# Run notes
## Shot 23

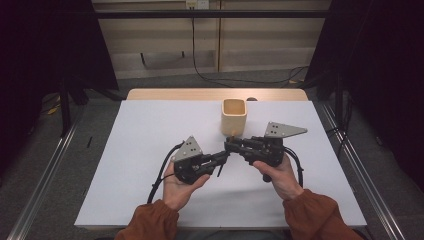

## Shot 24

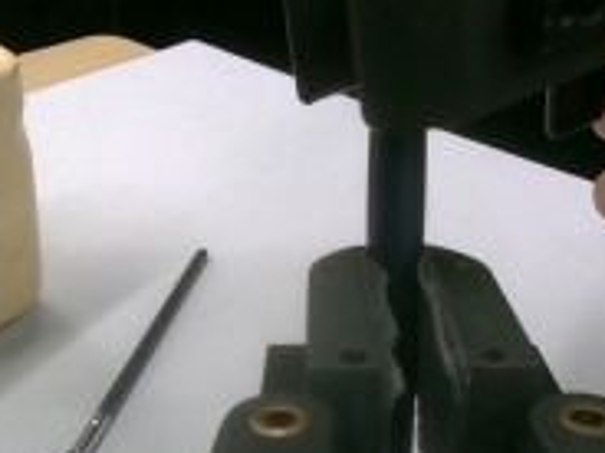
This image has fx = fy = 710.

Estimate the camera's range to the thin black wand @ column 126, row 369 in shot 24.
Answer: 28.1 cm
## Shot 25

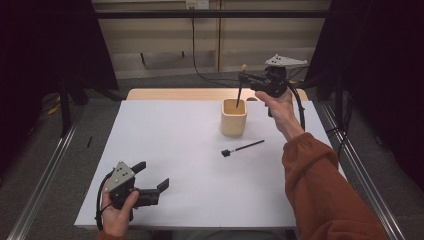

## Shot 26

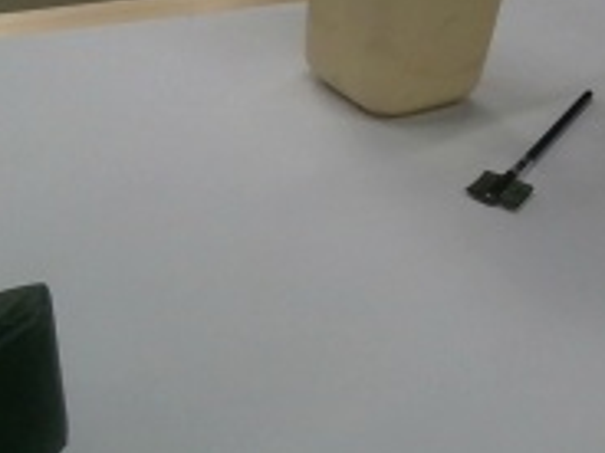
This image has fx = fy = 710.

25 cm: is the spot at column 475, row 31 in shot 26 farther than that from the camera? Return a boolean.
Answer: true
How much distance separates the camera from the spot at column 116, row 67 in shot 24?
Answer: 54.4 cm
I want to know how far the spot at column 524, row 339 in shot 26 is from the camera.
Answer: 24.9 cm
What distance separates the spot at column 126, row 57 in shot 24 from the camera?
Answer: 61.2 cm
